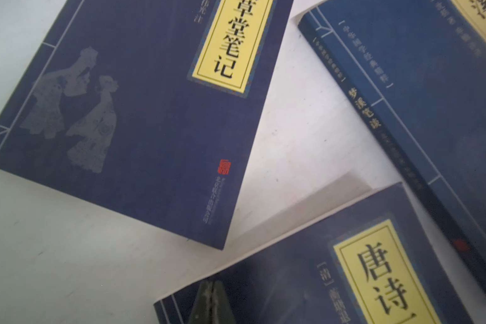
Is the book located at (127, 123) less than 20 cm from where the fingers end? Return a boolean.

True

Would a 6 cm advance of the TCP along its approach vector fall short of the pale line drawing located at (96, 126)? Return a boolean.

False

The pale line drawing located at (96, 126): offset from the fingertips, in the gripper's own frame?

2.4 in to the left; 2.3 in up; 1.7 in forward

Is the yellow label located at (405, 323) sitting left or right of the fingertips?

Right

